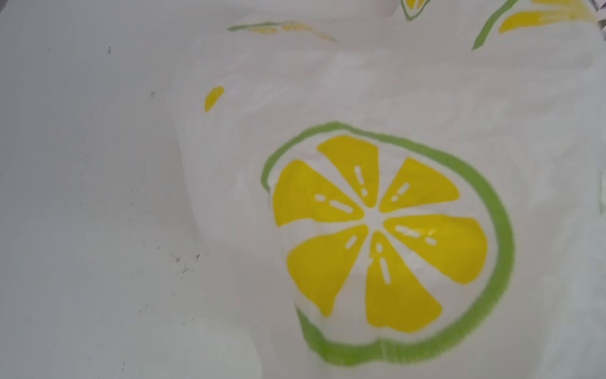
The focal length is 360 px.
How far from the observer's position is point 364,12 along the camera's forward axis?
0.405 metres

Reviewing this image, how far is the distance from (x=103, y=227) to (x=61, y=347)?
0.084 meters

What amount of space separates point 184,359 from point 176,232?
0.091 m

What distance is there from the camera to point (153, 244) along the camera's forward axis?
0.294 m

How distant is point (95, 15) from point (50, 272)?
0.800ft

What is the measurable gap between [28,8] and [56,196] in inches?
8.01

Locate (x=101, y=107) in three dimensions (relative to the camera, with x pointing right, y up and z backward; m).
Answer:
(-0.182, 0.069, -0.336)

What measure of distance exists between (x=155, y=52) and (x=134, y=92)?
0.157 feet

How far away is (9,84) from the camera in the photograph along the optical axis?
34.0cm

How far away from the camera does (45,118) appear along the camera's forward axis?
329 millimetres

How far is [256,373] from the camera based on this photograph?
0.872 feet

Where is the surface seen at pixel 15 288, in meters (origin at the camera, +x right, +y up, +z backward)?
(-0.214, -0.070, -0.277)

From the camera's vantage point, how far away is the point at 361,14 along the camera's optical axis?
15.85 inches

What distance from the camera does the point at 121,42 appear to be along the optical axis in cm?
36.5

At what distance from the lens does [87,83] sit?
1.131ft

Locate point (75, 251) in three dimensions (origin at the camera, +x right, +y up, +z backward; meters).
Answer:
(-0.177, -0.046, -0.289)

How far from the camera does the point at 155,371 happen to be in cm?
26.3

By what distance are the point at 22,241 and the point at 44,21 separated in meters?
0.212
